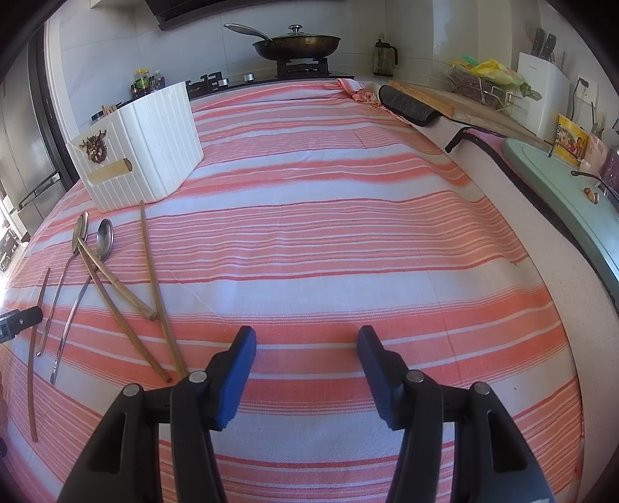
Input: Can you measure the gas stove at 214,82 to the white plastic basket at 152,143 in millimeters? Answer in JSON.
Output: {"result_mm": 827}
